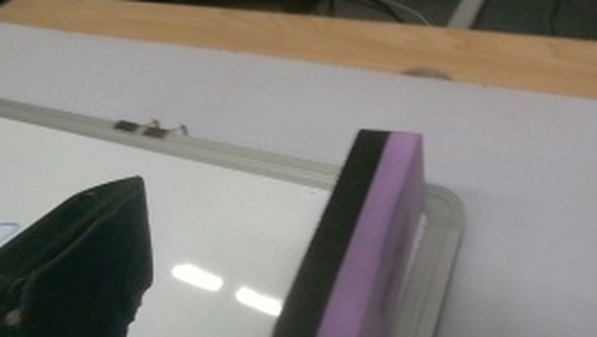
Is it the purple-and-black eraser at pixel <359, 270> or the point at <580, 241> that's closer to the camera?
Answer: The purple-and-black eraser at pixel <359, 270>
